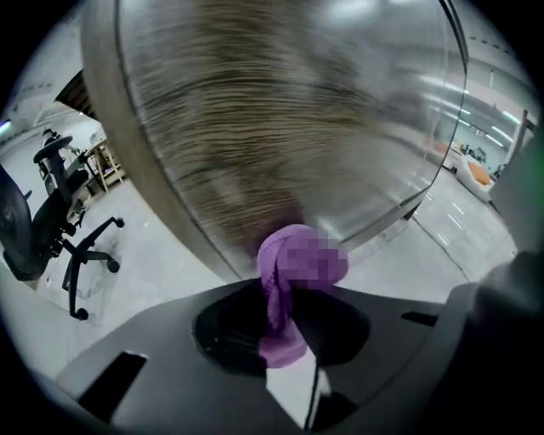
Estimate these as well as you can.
the spot at (186, 274) z distance from camera:
14.6 inches
the spot at (178, 286) z-depth:
13.8 inches
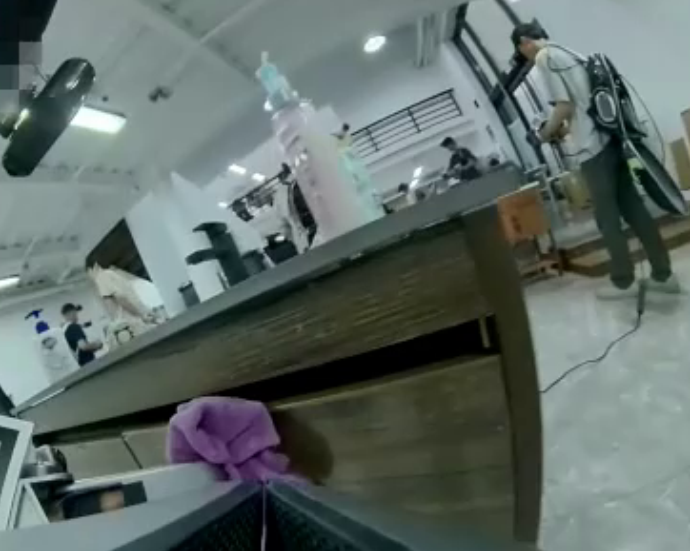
the door at (416, 426) z distance from camera:
6.8 inches
the spot at (363, 294) z-depth:
6.8 inches
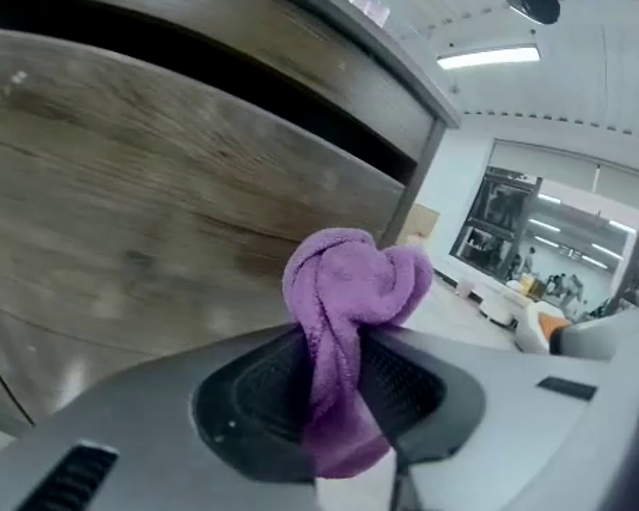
the cabinet door at (154, 186) z distance from camera:
3.8 inches
the spot at (338, 87) z-depth:
4.3 inches
